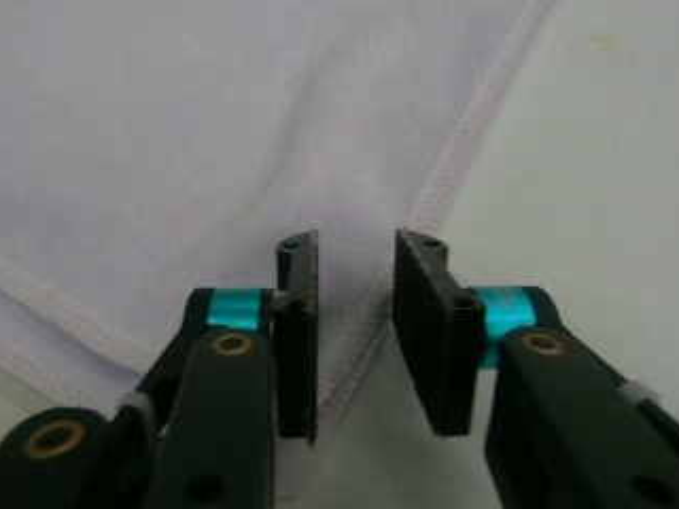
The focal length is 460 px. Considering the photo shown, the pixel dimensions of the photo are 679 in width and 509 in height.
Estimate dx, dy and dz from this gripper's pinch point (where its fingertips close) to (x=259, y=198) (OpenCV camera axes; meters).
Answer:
(-0.023, -0.022, 0.011)

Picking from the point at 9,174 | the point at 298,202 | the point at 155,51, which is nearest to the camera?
the point at 298,202

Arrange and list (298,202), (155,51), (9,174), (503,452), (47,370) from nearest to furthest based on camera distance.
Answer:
(503,452) < (47,370) < (298,202) < (9,174) < (155,51)

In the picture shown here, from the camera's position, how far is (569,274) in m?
0.118

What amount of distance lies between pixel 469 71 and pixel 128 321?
0.129m

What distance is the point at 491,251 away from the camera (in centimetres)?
12.2

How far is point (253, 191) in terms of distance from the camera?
12.6 cm

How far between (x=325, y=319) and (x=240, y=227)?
35mm

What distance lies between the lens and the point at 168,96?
157mm

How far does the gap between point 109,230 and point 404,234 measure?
8.0 cm

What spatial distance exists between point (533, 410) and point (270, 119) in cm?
12.0

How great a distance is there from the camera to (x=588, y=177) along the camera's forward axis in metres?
0.131

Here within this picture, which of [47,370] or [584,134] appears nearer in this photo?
[47,370]

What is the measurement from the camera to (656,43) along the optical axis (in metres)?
0.156

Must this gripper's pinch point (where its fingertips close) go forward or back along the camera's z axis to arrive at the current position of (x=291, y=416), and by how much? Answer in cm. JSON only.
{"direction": "back", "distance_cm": 3.4}

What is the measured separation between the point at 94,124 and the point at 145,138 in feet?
0.070

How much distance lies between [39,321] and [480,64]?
6.14 inches

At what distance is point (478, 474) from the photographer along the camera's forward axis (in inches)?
3.88

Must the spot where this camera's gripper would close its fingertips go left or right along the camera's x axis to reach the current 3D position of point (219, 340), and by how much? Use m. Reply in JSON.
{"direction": "left", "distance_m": 0.019}

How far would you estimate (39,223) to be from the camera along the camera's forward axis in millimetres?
135

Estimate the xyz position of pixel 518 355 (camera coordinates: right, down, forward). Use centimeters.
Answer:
(2.5, 1.4, 6.7)

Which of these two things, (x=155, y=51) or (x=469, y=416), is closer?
(x=469, y=416)

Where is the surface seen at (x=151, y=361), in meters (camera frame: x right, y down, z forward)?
(-0.041, 0.023, 0.097)

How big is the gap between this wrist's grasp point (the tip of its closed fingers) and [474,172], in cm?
5.2

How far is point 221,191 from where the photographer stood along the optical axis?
13.0 cm

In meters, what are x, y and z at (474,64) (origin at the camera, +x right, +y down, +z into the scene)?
(0.044, -0.063, 0.155)

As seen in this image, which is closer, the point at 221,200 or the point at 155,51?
the point at 221,200
